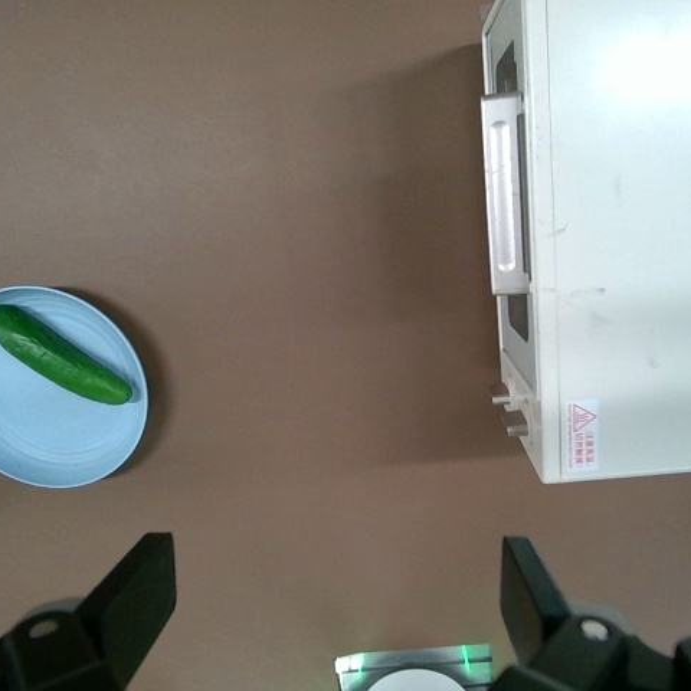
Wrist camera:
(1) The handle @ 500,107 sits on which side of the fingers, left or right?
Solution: Going by the photo, right.
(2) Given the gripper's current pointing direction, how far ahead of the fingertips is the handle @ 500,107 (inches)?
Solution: 9.1 in in the pointing direction.
